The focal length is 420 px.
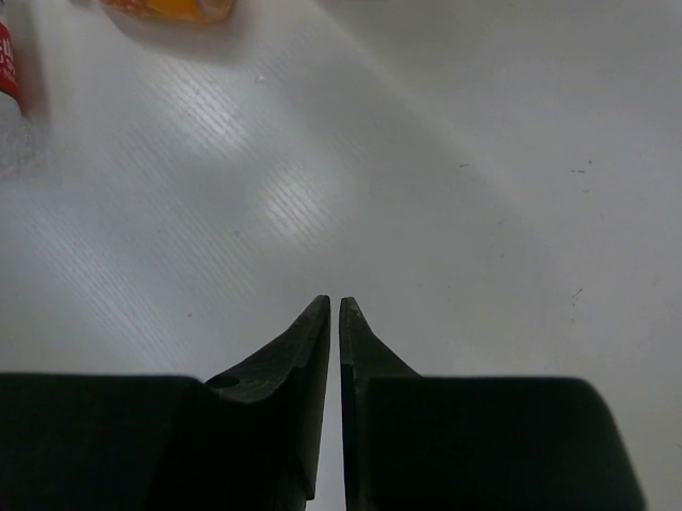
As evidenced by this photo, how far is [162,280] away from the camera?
0.274 m

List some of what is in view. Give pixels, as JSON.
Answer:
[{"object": "orange bottle", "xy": [171, 6]}]

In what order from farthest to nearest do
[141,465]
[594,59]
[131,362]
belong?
[594,59]
[131,362]
[141,465]

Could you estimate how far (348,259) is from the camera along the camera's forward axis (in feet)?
0.913

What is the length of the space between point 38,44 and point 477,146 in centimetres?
31.1

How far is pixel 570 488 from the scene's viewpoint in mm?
28

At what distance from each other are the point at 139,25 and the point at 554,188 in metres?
0.310

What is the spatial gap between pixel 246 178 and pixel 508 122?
184mm

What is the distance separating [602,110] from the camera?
291 millimetres

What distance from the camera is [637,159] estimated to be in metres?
0.289

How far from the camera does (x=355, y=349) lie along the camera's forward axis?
0.094 meters

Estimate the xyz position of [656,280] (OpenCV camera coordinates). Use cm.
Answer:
(20.9, 1.9, 28.2)

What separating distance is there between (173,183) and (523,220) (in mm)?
238

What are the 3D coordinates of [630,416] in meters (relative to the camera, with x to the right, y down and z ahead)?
(0.186, 0.109, 0.274)

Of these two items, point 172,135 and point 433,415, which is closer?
point 433,415

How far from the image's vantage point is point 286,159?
0.283 meters

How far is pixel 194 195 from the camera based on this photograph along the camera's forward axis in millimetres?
279

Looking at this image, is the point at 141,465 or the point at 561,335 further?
the point at 561,335
